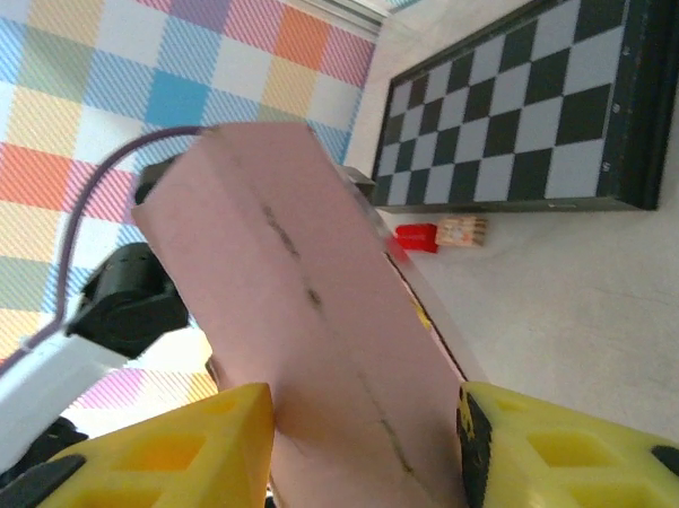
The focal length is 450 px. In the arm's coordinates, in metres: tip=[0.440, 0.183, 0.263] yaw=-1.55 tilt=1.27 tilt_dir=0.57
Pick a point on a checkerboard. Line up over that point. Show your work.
Checkerboard: pixel (531, 90)
Going straight down, the gripper lands at: (363, 405)
Gap right in the picture ≈ -0.067 m (as if seen from straight overhead; perspective puts the point's pixel right of the landing spot)
Gap up in the picture ≈ 0.264 m
Picture right, in the arm's axes = (cos(yaw), sin(yaw)) = (cos(-1.55), sin(-1.55)) = (0.021, -1.000)
Picture up, in the arm's axes = (-sin(yaw), cos(yaw)) = (1.000, 0.021)
Move = gap right × picture right + gap up × picture up = -0.067 × (0.021, -1.000) + 0.264 × (1.000, 0.021) = (0.263, 0.073) m
Target = tip + move = (0.440, 0.183) + (0.263, 0.073) = (0.703, 0.256) m
Distance to move = √(0.263² + 0.073²) = 0.273 m
Already lined up (within 0.02 m)? 0.273 ≥ 0.02, so no
